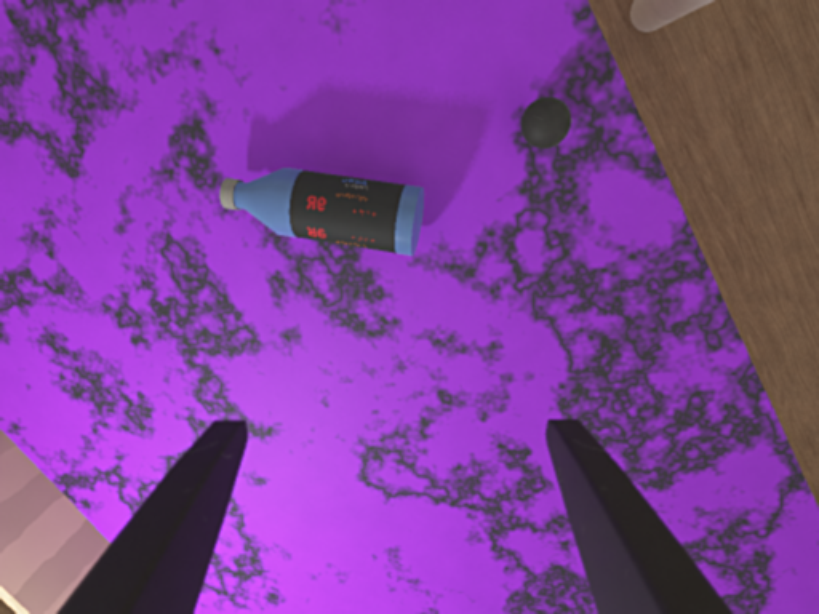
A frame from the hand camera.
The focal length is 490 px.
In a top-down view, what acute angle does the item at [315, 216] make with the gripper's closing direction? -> 6 degrees
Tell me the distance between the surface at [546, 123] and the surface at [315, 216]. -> 8 in
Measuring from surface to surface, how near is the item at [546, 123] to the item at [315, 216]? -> 4 in
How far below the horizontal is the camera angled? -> 66 degrees
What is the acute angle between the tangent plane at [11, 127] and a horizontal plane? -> 0 degrees
